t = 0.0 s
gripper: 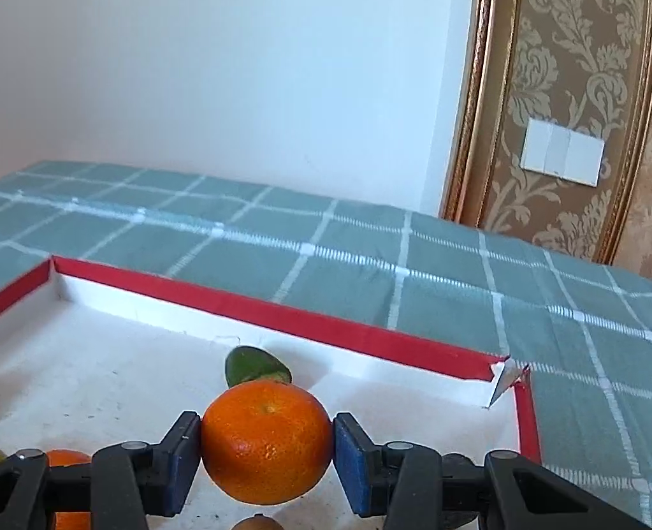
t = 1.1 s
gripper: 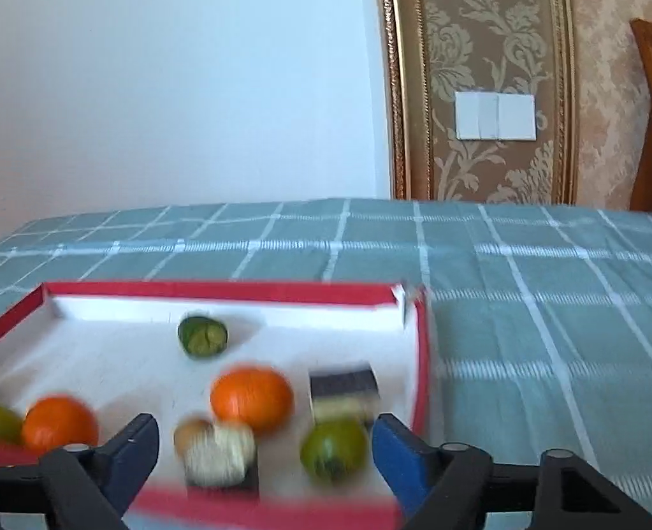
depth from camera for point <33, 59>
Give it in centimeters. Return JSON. {"result_cm": 73.0}
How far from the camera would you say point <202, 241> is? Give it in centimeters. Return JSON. {"result_cm": 53.0}
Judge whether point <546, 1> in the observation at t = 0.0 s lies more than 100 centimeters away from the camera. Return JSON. {"result": false}
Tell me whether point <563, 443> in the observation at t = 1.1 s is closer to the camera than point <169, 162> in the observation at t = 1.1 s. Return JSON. {"result": true}
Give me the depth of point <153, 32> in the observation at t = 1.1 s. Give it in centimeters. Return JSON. {"result_cm": 75.9}
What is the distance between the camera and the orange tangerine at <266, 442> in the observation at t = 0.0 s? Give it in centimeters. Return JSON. {"result_cm": 11.3}
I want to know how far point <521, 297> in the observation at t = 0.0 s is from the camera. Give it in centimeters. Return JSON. {"result_cm": 41.8}
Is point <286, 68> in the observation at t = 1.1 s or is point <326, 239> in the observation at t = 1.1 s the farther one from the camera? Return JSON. {"result": "point <286, 68> in the observation at t = 1.1 s"}
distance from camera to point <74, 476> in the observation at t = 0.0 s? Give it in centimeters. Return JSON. {"result_cm": 7.6}
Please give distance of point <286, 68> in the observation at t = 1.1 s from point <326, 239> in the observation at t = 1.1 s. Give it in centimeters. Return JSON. {"result_cm": 45.7}
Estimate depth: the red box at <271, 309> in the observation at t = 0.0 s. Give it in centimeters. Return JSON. {"result_cm": 27.9}
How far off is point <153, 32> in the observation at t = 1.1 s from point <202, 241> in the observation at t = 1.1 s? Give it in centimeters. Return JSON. {"result_cm": 49.4}
